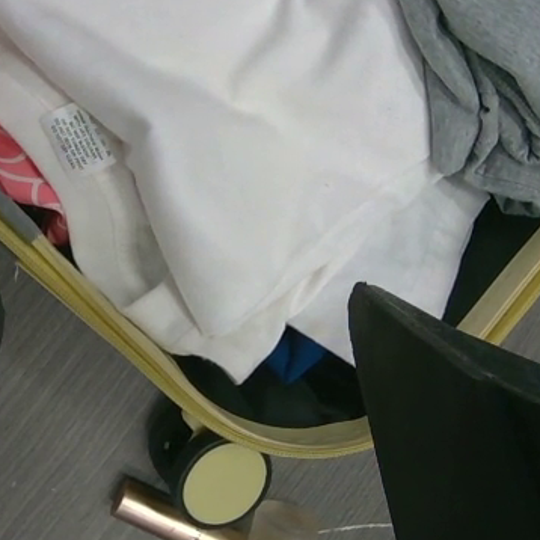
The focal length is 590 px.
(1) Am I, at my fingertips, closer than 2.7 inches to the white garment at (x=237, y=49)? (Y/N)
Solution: N.
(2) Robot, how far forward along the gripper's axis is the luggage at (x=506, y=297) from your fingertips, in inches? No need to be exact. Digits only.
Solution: 2
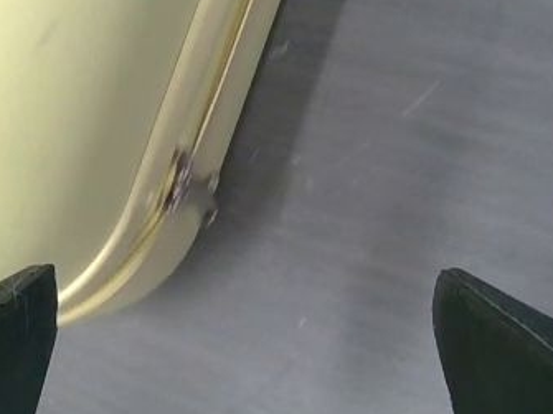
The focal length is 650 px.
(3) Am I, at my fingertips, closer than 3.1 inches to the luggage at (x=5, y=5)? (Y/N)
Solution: N.
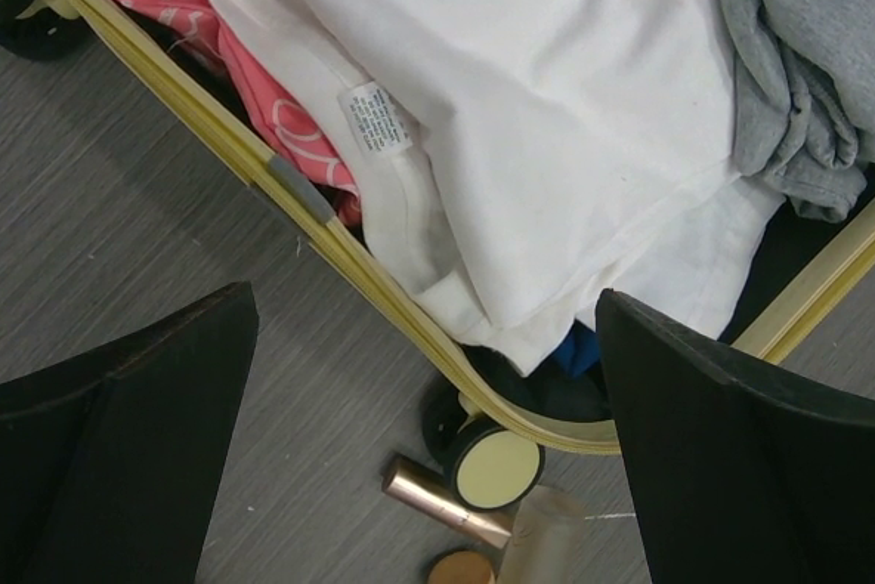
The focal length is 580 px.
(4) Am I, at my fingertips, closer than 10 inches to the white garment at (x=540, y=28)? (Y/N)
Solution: Y.
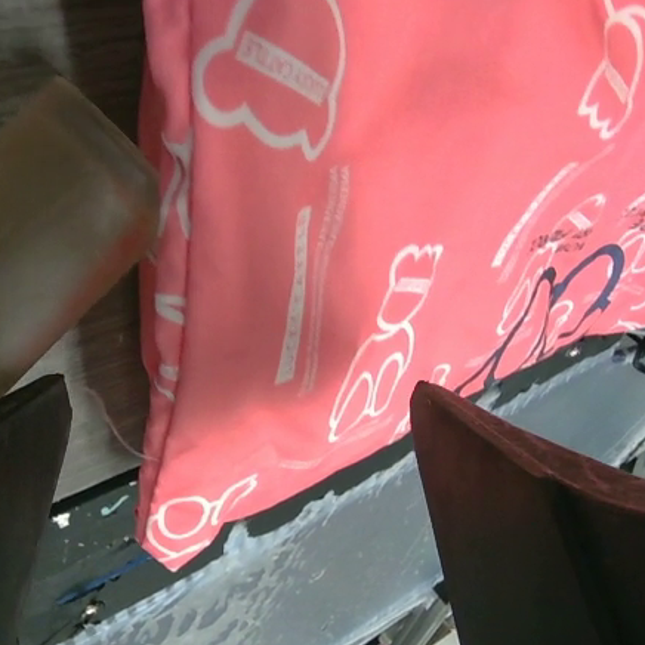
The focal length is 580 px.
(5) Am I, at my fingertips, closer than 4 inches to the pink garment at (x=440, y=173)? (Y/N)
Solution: Y.
